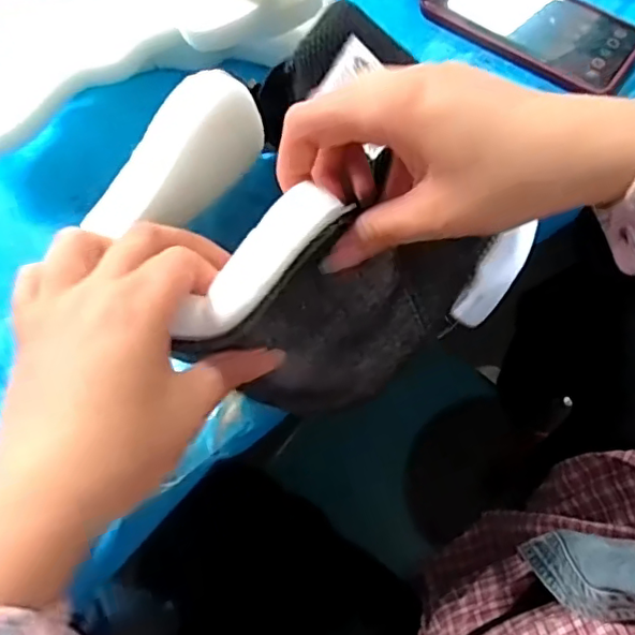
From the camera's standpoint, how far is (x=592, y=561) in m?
0.347

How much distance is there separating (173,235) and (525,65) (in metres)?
0.310

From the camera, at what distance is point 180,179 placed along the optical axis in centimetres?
29.5

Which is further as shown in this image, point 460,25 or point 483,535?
point 483,535

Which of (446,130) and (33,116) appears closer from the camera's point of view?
(446,130)

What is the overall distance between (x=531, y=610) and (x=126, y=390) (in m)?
0.340

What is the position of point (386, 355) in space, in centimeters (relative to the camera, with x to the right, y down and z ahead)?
(4.1, 2.1, 35.2)

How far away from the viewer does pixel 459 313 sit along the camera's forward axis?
0.381 metres

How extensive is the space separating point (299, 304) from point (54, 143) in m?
0.288

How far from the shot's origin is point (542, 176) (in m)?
0.226

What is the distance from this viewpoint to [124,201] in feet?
0.966

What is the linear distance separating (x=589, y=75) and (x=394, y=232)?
0.280 m

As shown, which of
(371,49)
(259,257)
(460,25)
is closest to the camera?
(259,257)

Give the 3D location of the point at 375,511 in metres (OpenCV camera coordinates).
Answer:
(0.061, 0.191, 0.621)

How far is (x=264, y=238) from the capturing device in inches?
10.32

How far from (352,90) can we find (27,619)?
20.7 cm

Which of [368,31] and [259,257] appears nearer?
[259,257]

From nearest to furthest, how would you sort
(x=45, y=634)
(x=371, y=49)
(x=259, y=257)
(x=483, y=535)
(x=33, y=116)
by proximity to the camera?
(x=45, y=634) → (x=259, y=257) → (x=371, y=49) → (x=33, y=116) → (x=483, y=535)

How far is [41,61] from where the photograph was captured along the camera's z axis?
0.436m

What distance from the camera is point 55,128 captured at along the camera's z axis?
48.5 centimetres

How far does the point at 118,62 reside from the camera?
43.6cm

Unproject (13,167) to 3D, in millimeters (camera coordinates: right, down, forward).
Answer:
(-207, -105, 475)

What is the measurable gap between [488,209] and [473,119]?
0.035m
